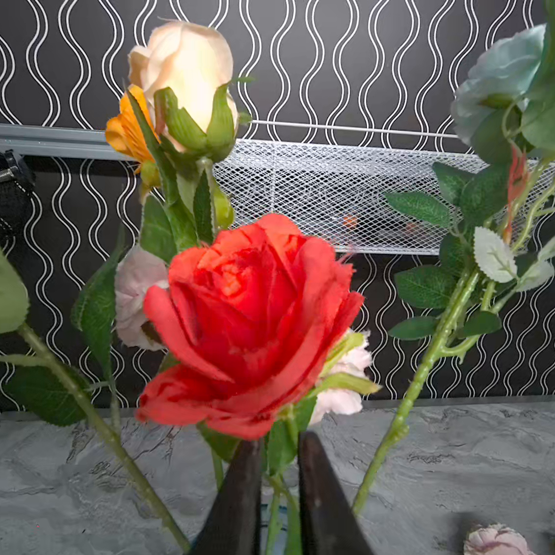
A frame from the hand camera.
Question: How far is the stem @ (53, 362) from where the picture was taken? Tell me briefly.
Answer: Its depth is about 14.7 cm.

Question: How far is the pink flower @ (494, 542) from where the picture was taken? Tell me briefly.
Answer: Its depth is about 34.9 cm.

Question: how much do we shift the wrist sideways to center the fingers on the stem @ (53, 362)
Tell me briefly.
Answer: Estimate: 10.1 cm to the left.

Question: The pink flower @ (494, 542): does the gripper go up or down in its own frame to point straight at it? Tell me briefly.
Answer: Shift down.

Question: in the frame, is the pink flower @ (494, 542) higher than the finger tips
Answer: No.

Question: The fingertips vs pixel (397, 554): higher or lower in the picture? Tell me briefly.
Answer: In the picture, the fingertips appear higher than pixel (397, 554).

